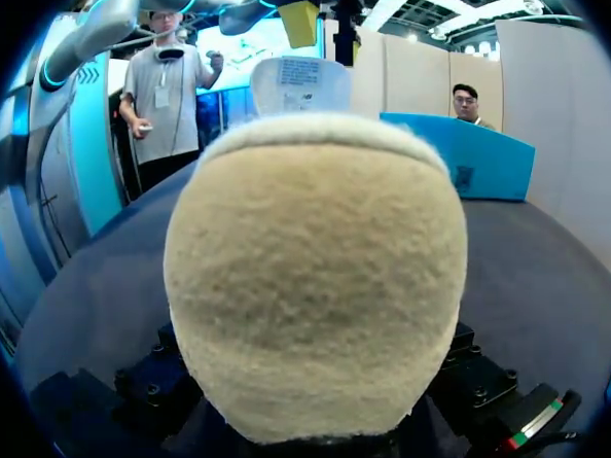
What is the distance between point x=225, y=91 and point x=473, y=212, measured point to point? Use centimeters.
approximately 195.6 centimeters
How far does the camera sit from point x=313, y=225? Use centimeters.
approximately 4.1 centimeters
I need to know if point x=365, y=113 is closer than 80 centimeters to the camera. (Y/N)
N
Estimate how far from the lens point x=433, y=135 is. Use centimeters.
approximately 32.2 centimeters
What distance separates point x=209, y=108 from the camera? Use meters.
approximately 1.697 meters
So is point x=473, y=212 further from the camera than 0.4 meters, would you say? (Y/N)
N
